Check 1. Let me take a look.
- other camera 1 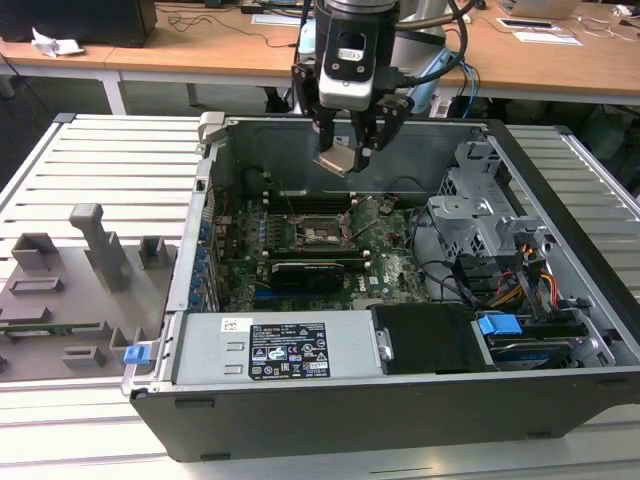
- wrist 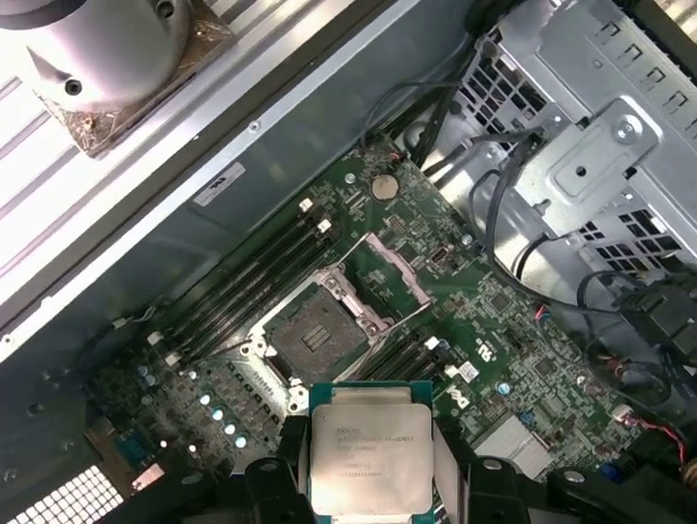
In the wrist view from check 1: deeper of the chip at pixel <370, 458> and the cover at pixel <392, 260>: The cover
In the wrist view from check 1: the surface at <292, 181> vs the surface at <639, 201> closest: The surface at <639, 201>
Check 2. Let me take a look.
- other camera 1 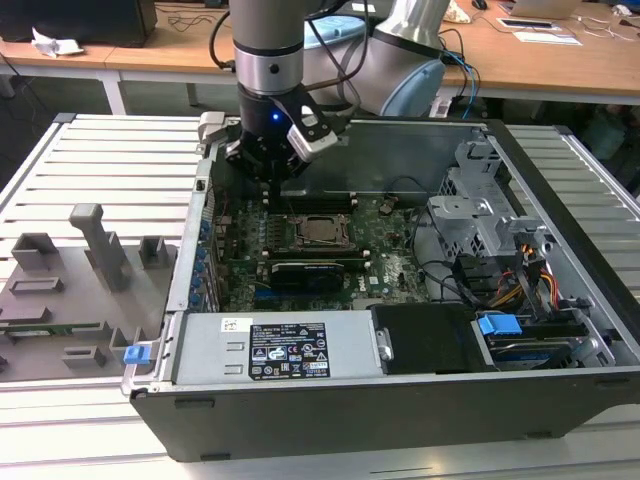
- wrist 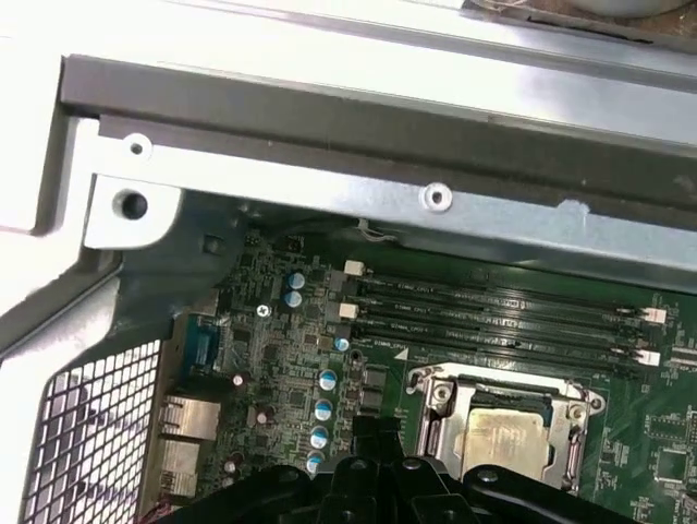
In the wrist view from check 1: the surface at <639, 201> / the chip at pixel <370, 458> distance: 22 cm
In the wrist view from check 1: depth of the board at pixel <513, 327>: 33 cm
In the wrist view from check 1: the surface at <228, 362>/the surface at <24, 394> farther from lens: The surface at <228, 362>
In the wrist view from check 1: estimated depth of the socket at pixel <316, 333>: 32 cm
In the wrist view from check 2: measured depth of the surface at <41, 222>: 7 cm
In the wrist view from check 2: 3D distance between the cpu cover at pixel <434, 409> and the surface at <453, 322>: 4 cm
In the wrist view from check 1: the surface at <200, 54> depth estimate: 35 cm
